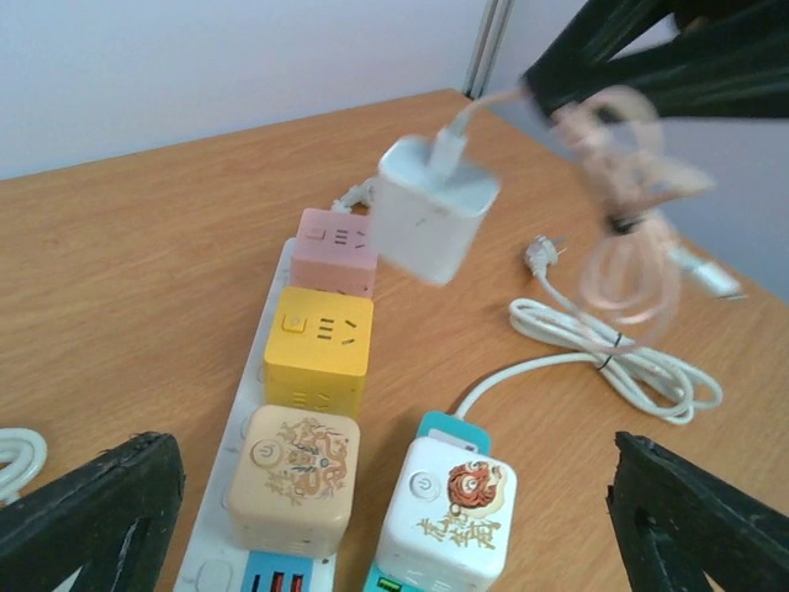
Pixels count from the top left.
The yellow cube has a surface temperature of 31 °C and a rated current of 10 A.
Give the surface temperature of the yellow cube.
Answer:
31 °C
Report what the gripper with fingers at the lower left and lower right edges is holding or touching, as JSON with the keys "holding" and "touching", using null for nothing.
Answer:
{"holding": null, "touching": null}
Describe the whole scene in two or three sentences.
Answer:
Several cube-shaped blocks in pink, yellow, beige and white sit on strips on a brown wooden table, with white cables lying nearby. At the upper right, a blurry black shape is in front of the table, with a white charger-like block hanging by a cable. Dark gripper fingers show at the lower left and lower right.
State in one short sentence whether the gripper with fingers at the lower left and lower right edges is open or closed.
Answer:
The gripper is open.
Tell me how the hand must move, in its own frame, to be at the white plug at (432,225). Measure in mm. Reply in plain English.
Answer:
To get to the white plug at (432,225): 14 mm right, 13 mm up and 112 mm forward.
